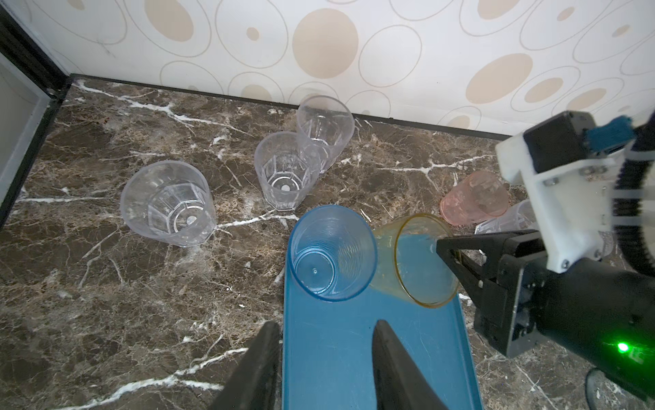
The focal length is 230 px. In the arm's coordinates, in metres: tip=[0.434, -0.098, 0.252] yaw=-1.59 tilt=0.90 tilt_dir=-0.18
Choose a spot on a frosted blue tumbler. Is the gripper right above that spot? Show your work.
Frosted blue tumbler: pixel (333, 257)
Spot straight below the gripper: (286, 321)
Offset right in the image ≈ 0.064 m
Offset up in the image ≈ 0.081 m
Image right, in the arm's axes = (cos(yaw), sin(yaw)) = (cos(-1.59), sin(-1.59)) = (-0.019, -1.000)
Image up, in the arm's axes = (-sin(yaw), cos(yaw)) = (1.000, -0.019)
Move = offset right * image right + offset up * image up = 0.064 * (-0.019, -1.000) + 0.081 * (1.000, -0.019) = (0.080, -0.066) m
Goal = tip + move = (0.434, -0.098) + (0.080, -0.066) = (0.514, -0.164) m
Distance to move = sqrt(0.080^2 + (-0.066)^2) = 0.104 m
Lined up (within 0.02 m)? 0.104 >= 0.02, so no
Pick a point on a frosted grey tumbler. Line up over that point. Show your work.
Frosted grey tumbler: pixel (166, 207)
Spot straight below the gripper: (286, 321)
Offset right in the image ≈ -0.169 m
Offset up in the image ≈ 0.133 m
Image right, in the arm's axes = (cos(yaw), sin(yaw)) = (cos(-1.59), sin(-1.59)) = (-0.019, -1.000)
Image up, in the arm's axes = (-sin(yaw), cos(yaw)) = (1.000, -0.019)
Move = offset right * image right + offset up * image up = -0.169 * (-0.019, -1.000) + 0.133 * (1.000, -0.019) = (0.136, 0.166) m
Goal = tip + move = (0.434, -0.098) + (0.136, 0.166) = (0.570, 0.068) m
Distance to move = sqrt(0.136^2 + 0.166^2) = 0.215 m
Lined up already (within 0.02 m)? 0.215 >= 0.02, so no
